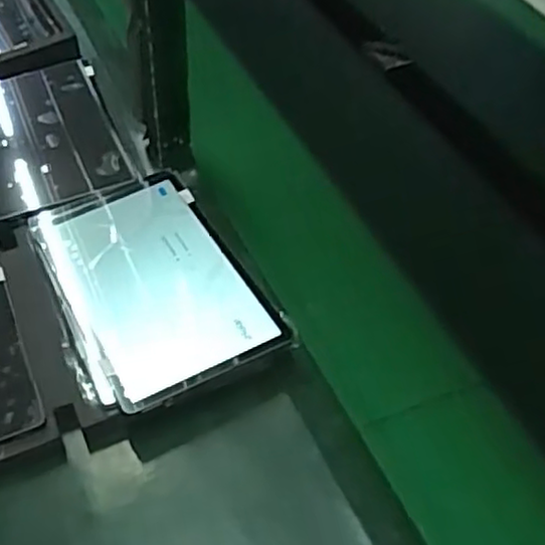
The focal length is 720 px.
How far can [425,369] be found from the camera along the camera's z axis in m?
0.731

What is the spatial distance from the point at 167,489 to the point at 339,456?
0.490 feet

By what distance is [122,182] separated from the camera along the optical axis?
79.3 centimetres

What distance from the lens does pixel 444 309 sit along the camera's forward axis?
878 millimetres

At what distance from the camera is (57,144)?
2.777 feet

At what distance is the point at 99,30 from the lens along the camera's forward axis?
3.541 ft

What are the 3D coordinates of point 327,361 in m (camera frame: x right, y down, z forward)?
(0.049, 0.085, 0.701)

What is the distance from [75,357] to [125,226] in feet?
0.524

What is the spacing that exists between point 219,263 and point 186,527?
0.247 meters

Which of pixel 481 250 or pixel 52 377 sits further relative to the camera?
pixel 481 250

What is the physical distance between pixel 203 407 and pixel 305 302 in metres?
0.167

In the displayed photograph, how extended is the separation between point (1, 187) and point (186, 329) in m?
0.310

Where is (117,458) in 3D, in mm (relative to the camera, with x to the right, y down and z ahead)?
(-139, 167, 627)

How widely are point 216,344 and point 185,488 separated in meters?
0.128

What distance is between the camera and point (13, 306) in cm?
69.7

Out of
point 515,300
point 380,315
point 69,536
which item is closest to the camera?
point 69,536

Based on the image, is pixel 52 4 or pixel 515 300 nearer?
pixel 515 300

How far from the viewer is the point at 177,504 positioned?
606mm

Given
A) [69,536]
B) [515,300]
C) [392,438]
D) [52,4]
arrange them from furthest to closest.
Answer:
[52,4] → [515,300] → [392,438] → [69,536]

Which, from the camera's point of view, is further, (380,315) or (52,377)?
(380,315)

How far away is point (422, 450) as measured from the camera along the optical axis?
0.670 meters

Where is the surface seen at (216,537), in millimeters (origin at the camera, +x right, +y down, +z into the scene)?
(-47, 220, 591)

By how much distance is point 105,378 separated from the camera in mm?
628
